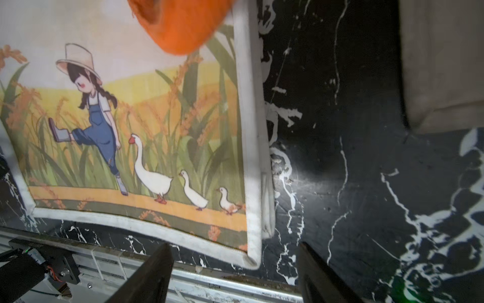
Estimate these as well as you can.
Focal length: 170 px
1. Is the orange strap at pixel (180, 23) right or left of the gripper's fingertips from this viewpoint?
left
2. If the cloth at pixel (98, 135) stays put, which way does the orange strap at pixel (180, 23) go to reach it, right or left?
left
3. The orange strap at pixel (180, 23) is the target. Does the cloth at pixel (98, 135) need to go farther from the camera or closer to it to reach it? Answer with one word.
closer
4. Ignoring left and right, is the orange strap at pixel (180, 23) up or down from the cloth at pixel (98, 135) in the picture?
up
